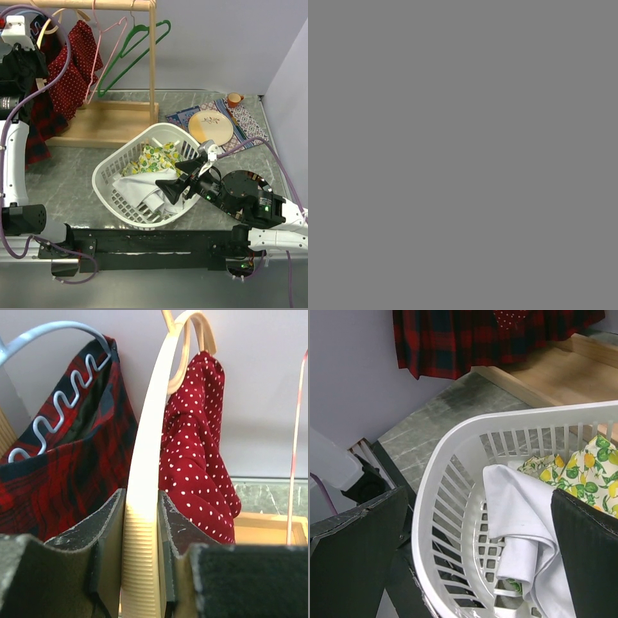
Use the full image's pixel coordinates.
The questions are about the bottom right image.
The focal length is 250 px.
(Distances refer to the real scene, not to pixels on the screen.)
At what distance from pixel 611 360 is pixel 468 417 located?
1.277ft

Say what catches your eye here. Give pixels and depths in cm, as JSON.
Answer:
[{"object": "lemon-print cloth", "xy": [616, 483], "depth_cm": 33.1}, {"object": "folded white cloth", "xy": [523, 521], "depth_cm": 36.0}, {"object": "white slatted basket", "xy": [468, 432], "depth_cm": 44.3}]

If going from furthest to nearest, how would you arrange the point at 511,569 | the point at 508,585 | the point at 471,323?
the point at 471,323 > the point at 508,585 > the point at 511,569

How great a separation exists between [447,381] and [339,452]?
1.540 ft

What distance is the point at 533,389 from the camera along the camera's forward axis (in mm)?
579

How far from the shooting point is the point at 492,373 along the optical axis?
693 mm

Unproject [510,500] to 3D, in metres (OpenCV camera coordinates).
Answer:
(0.073, 0.058, 0.398)

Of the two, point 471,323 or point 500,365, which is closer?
point 471,323

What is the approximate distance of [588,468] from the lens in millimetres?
361

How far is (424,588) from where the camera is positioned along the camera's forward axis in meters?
0.298

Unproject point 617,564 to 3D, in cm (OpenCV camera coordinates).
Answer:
(4.4, 2.9, 6.9)

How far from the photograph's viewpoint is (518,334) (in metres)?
0.647

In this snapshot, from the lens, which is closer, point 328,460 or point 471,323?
point 328,460

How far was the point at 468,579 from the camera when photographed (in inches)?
16.43

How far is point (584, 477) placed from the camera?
0.370m

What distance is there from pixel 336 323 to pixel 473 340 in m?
0.314

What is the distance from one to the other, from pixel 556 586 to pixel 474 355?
1.876ft

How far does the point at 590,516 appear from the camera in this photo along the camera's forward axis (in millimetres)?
93
